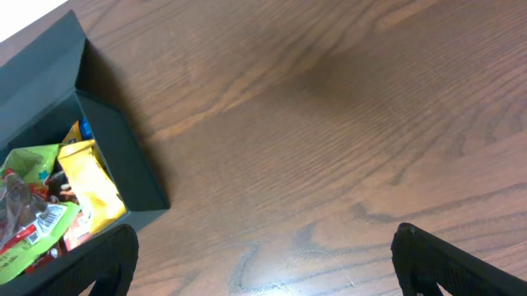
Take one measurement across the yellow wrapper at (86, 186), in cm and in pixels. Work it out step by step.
True size ≈ 4.4 cm
Endpoints: (74, 192), (108, 177)
Size in pixels = √((108 - 74)² + (192 - 177)²) = 37 px
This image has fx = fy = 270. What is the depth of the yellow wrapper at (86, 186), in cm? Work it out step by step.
Distance from the camera = focal length · true size / size in pixels = 270 · 4.4 / 37 = 32.1 cm
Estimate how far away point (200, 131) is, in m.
0.372
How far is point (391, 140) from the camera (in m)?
0.311
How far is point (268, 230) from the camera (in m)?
0.324
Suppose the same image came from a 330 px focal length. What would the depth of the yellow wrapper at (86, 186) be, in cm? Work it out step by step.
Distance from the camera = focal length · true size / size in pixels = 330 · 4.4 / 37 = 39.2 cm
